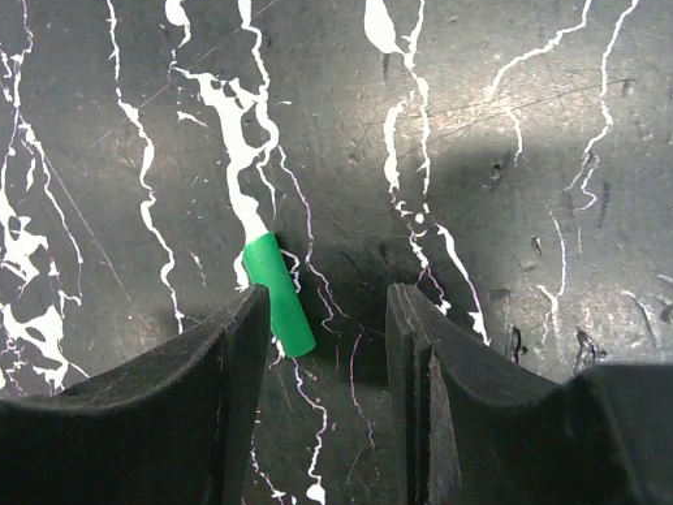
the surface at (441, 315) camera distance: 11.4 centimetres
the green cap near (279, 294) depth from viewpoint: 16.9 centimetres
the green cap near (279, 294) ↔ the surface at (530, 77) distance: 10.3 centimetres
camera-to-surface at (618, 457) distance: 3.8 centimetres
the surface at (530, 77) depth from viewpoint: 14.8 centimetres
